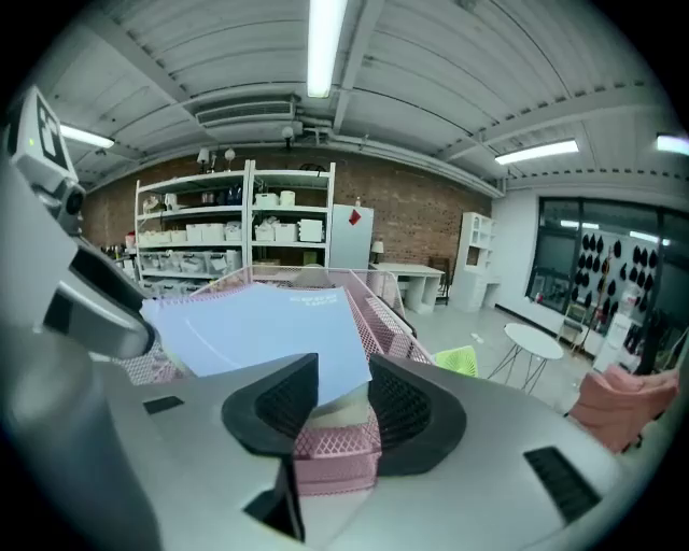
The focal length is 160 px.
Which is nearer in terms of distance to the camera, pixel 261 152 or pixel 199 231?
pixel 199 231

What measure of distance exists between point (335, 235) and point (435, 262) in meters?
2.18

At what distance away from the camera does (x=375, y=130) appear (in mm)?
2073

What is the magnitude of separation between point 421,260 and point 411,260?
0.751 ft

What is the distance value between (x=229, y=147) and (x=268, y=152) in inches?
25.53

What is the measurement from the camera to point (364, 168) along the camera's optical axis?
2405 millimetres

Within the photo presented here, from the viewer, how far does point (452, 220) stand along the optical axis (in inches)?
113.72

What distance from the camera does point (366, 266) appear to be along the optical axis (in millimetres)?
2163

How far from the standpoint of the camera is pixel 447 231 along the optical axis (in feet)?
9.62

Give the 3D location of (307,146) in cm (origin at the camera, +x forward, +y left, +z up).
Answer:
(211.8, 54.1, 198.7)

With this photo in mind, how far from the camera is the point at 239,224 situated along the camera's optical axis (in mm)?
1827

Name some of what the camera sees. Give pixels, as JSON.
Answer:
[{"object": "notebook", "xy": [258, 329]}]

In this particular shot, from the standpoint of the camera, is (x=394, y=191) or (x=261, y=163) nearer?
(x=261, y=163)

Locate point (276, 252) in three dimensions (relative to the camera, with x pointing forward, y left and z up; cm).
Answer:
(242.1, 103.2, 34.3)

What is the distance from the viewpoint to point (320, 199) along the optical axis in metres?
2.38

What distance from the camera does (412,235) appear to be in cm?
282.8

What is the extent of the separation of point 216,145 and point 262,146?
0.77m

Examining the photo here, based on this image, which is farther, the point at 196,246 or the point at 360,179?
the point at 360,179
